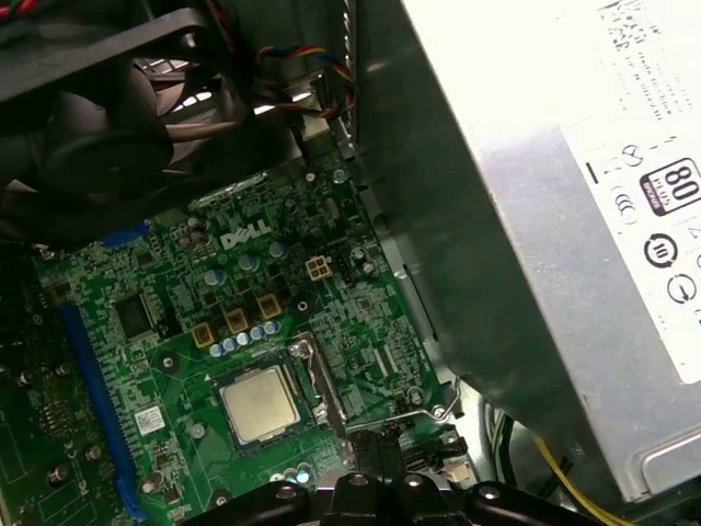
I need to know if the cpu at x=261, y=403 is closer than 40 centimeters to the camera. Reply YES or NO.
YES
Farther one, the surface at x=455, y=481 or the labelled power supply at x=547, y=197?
the surface at x=455, y=481
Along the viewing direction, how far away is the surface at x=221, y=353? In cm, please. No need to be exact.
roughly 22 centimeters
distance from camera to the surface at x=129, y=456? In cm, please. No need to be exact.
roughly 22 centimeters
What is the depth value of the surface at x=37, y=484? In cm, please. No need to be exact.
roughly 16 centimeters
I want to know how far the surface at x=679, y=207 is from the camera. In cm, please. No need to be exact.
roughly 8 centimeters
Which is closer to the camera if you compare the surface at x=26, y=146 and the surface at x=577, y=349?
the surface at x=577, y=349
